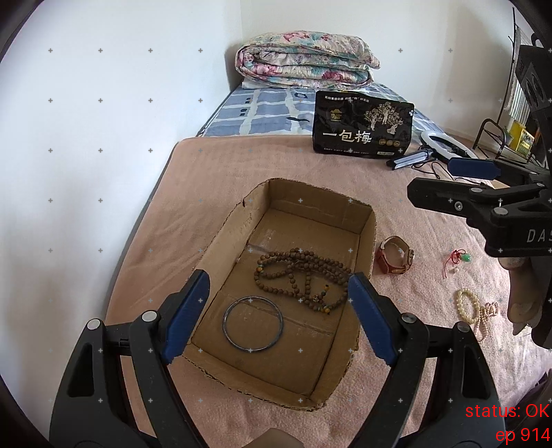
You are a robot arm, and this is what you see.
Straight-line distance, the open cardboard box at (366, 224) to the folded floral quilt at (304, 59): 96 centimetres.
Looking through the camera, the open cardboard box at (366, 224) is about 28 centimetres away.
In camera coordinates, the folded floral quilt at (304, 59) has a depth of 83 centimetres.
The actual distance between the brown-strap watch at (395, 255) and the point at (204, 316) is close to 28 centimetres.
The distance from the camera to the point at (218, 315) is 23 centimetres.
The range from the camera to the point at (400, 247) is 30 centimetres.
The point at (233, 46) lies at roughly 88 centimetres from the camera.
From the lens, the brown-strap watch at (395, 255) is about 29 centimetres away.
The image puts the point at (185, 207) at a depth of 36 centimetres.
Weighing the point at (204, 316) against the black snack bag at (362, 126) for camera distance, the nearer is the point at (204, 316).
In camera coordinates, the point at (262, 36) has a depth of 74 centimetres.
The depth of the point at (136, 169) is 34 centimetres.
